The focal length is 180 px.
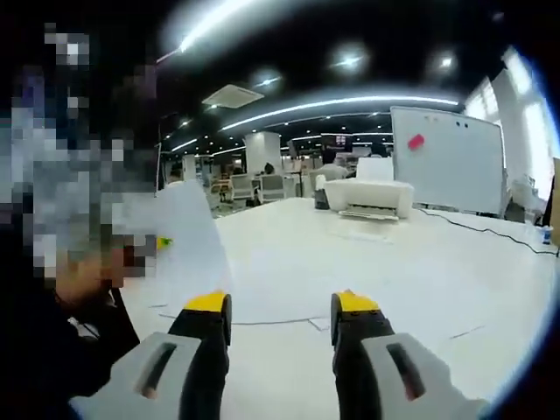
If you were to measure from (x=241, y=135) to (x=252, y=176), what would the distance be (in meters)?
2.164

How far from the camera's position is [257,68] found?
91.11 inches

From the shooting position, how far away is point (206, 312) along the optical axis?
0.263 feet

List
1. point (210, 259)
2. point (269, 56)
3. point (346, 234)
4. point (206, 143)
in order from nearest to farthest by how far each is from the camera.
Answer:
1. point (210, 259)
2. point (346, 234)
3. point (269, 56)
4. point (206, 143)

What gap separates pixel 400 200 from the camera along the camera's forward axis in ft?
2.246

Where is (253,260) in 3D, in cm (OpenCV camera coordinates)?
(-6.7, 11.7, 43.9)

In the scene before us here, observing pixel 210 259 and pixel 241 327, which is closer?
pixel 241 327

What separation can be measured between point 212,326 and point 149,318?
0.269m

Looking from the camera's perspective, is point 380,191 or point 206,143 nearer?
point 380,191

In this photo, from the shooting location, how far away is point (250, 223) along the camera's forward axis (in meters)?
0.748

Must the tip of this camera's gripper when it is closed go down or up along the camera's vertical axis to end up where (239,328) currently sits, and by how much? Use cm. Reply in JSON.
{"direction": "down", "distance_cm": 11.2}

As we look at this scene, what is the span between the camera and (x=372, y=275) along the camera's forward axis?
13.12 inches

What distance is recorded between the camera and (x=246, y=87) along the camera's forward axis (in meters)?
2.675

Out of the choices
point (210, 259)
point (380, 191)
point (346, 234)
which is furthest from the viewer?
point (380, 191)

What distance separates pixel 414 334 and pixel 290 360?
0.575 feet

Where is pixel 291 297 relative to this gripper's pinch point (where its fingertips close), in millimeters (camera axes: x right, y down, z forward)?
(8, 91, 168)

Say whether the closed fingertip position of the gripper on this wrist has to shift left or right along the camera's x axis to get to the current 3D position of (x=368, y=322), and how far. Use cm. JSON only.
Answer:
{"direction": "right", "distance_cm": 3.0}

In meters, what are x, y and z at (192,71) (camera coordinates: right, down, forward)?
(-1.376, -2.219, 2.004)

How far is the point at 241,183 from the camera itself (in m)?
3.802

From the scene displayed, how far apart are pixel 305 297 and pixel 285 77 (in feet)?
11.477

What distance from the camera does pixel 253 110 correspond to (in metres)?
4.064

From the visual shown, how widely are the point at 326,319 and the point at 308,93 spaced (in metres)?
4.113

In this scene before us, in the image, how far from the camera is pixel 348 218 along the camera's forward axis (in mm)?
756

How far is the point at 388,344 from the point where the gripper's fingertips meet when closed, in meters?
0.084

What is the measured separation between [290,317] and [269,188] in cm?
314.8

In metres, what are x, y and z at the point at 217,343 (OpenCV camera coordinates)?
(-0.027, 0.056, 0.061)

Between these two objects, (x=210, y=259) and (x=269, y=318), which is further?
(x=210, y=259)
